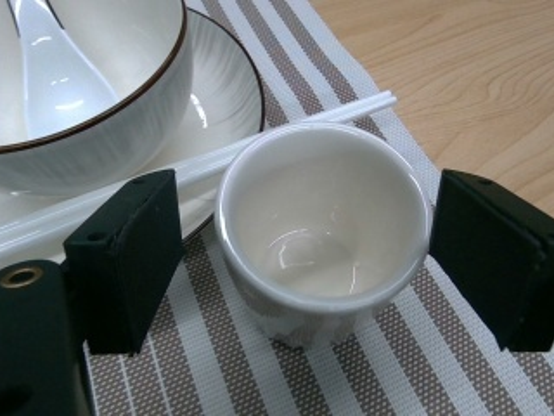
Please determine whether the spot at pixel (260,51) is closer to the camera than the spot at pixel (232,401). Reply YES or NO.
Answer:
NO
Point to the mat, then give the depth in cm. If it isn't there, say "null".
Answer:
(402,364), 15 cm
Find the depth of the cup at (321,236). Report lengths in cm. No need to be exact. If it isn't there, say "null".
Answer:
15 cm
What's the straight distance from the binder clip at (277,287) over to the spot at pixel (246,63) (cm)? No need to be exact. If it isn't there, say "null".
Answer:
null
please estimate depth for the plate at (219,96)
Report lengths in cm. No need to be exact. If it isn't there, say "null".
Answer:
21 cm
